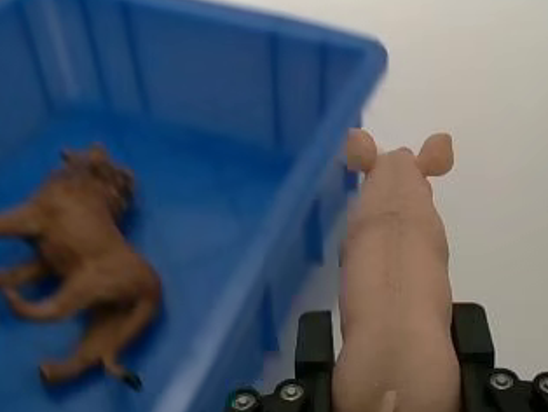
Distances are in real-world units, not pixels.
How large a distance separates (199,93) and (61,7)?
75 millimetres

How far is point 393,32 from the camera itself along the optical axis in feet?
1.383

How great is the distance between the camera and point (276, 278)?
24.3 cm

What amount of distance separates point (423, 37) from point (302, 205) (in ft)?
0.753

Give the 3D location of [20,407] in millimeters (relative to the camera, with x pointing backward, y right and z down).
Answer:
(-257, -87, 69)

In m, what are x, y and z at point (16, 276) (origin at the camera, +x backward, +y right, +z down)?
(-0.284, -0.098, 0.027)

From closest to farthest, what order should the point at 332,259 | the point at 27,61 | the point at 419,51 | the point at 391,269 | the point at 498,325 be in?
the point at 391,269 → the point at 498,325 → the point at 332,259 → the point at 27,61 → the point at 419,51

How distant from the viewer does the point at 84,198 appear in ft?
0.960

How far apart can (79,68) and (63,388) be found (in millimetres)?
166

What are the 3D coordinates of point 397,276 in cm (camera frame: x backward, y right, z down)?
(-16.2, 2.9, 1.7)

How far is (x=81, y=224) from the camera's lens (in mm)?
283

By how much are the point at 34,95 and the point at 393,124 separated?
7.05 inches

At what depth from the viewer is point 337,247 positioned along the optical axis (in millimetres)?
302

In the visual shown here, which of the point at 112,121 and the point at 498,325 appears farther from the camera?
the point at 112,121

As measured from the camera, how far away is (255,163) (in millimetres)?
336

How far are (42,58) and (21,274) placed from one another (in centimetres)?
11.6

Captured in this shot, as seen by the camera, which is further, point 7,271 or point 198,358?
point 7,271

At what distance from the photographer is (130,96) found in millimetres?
356

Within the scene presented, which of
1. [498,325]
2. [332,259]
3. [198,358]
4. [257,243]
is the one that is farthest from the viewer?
[332,259]

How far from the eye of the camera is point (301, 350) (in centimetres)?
16.0

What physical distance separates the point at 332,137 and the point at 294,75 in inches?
2.79

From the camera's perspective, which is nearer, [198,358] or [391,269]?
[391,269]

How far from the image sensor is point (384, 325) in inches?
6.11
